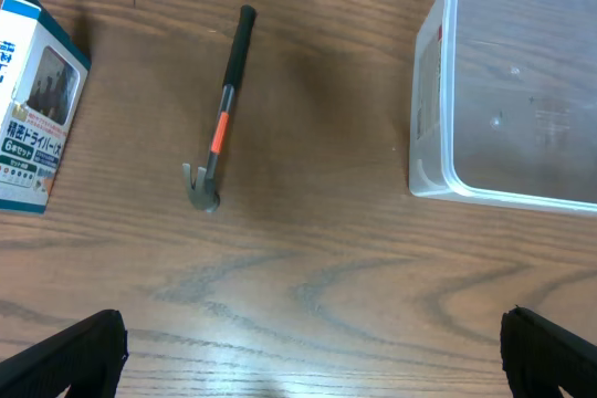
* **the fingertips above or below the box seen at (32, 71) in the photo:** below
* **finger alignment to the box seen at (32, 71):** left: 19.1 cm, then up: 4.5 cm
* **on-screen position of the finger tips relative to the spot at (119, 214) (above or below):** below
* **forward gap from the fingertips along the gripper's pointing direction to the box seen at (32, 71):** 17.4 cm
